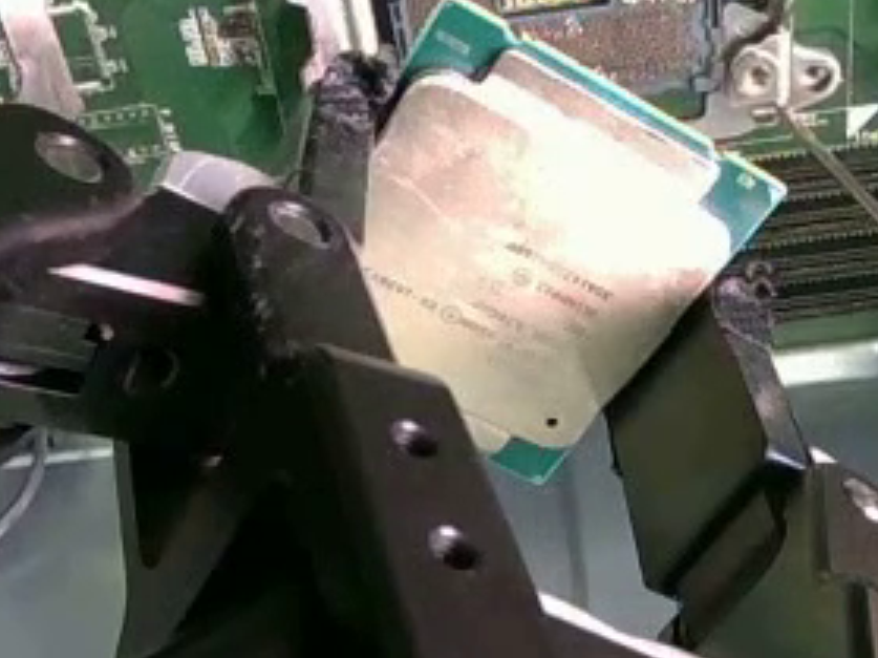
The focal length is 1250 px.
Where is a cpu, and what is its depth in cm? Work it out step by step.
Location: (571, 281)
Edges: (372, 158), (667, 339)
Size in pixels = sqrt((667 - 372)^2 + (339 - 158)^2) = 346 px
Real size: about 4.1 cm
Distance = focal length * real size / size in pixels = 1250 * 4.1 / 346 = 14.8 cm
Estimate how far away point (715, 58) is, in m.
0.228
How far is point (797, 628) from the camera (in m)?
0.106
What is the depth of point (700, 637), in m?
0.122
